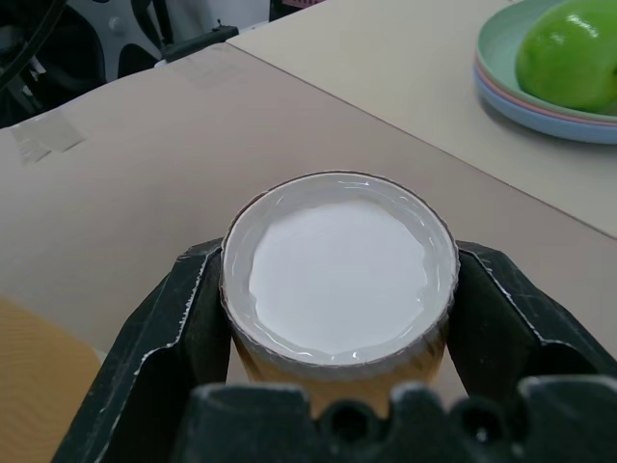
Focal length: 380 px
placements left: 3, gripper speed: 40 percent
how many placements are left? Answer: 3 placements
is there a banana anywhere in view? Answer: no, there's no banana in view.
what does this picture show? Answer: it shows a close-up of a dark gripper holding a round, white-ended object over a pale table, with a green fruit on stacked dishes in the background.
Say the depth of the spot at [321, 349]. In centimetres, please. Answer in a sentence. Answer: I'd estimate 7.4 centimetres.
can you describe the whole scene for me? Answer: a dark gripper is holding a round object with a glossy white end facing the camera and a tan side below it. behind it is a pale tabletop with some bits of tape at the far left, and a green apple sits on stacked pastel dishes at the upper right. part of something round and orange-tan shows at the left edge.
